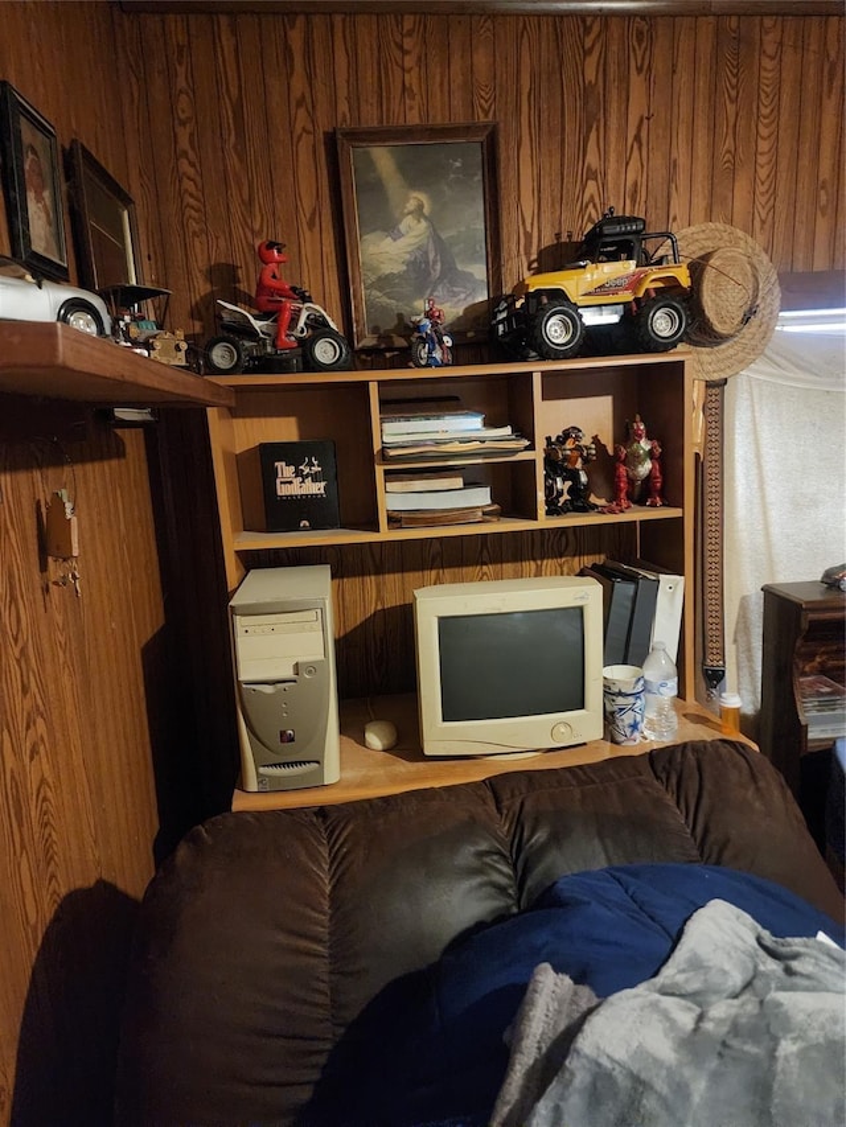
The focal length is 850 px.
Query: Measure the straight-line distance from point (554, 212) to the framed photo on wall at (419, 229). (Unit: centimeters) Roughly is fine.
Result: Roughly 31 cm in a straight line.
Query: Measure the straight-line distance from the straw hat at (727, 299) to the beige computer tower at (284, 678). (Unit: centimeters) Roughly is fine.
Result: Roughly 126 cm in a straight line.
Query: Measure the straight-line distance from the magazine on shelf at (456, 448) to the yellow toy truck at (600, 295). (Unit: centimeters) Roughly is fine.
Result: Roughly 46 cm in a straight line.
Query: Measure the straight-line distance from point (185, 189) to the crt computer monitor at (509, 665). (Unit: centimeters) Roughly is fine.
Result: Roughly 122 cm in a straight line.
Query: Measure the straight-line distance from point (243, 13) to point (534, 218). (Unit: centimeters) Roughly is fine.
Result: Roughly 74 cm in a straight line.
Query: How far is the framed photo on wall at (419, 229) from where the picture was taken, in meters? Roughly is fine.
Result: Close to 1.87 m.
